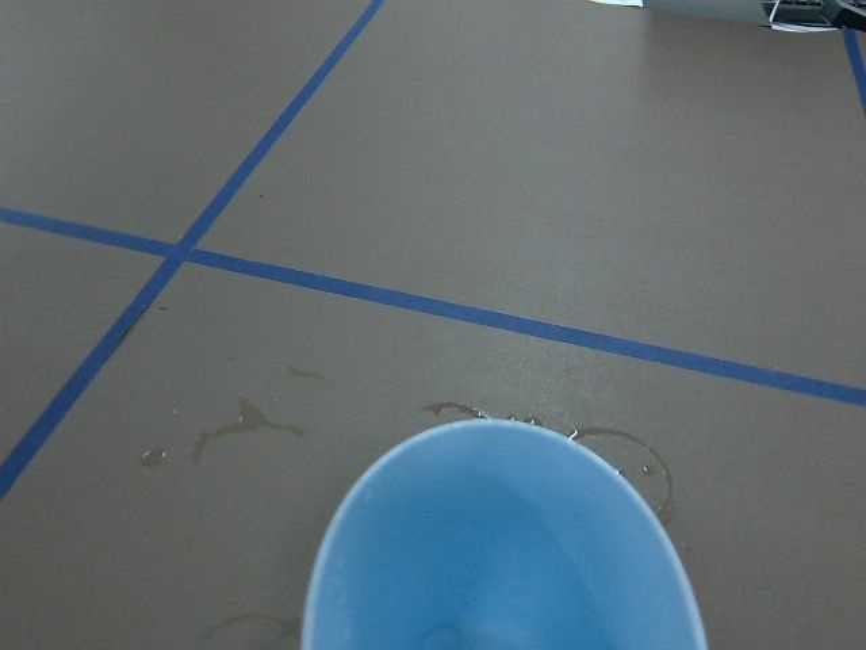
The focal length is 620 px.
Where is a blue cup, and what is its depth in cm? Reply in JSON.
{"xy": [489, 535], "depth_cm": 18.2}
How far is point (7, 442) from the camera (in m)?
0.257
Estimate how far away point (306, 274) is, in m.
0.326
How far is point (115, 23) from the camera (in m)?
0.491
